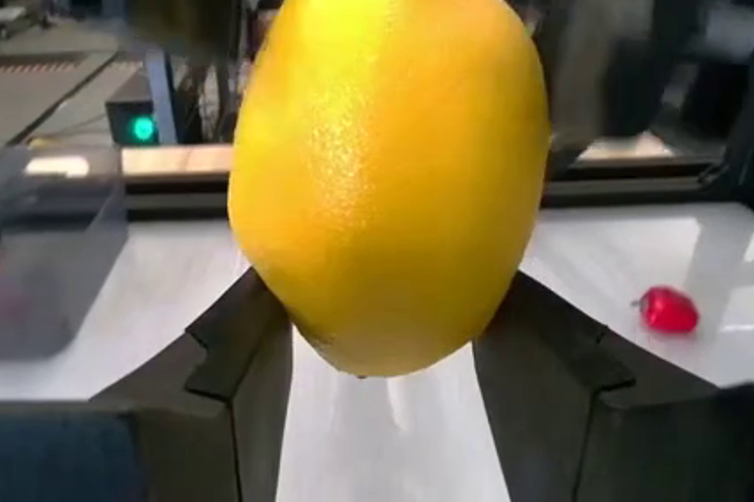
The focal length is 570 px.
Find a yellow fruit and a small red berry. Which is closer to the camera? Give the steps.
Yellow fruit: at (390, 150), depth ≈ 6.4 cm
Small red berry: at (668, 309), depth ≈ 38.0 cm
Comparison: 6.4 < 38.0
Closer: yellow fruit
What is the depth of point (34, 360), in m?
0.382
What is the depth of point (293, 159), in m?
0.068
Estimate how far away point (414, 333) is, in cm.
7.4
